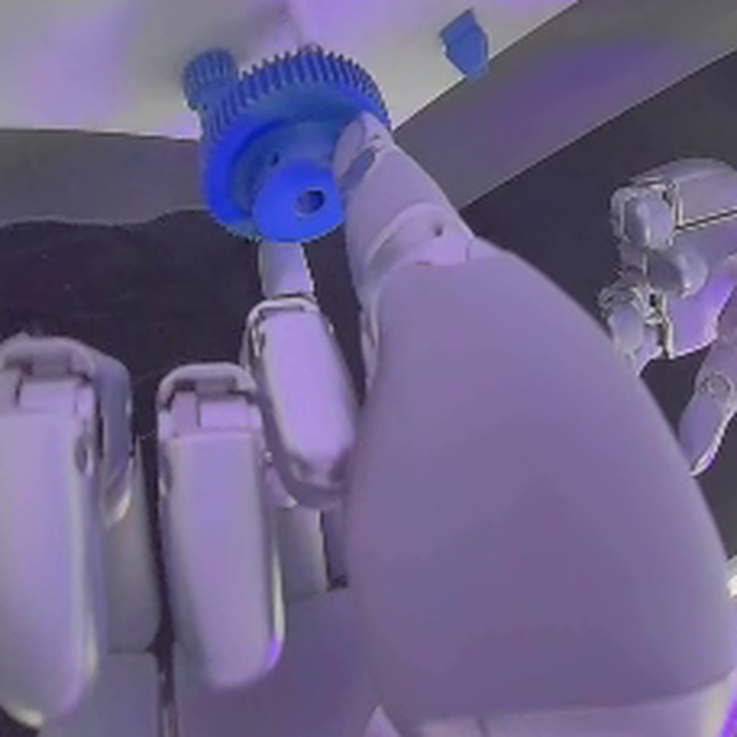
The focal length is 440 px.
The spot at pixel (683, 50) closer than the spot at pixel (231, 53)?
No.
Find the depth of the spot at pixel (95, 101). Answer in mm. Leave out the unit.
130
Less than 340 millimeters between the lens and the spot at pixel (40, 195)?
Yes.
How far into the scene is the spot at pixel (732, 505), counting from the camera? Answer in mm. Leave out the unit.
964
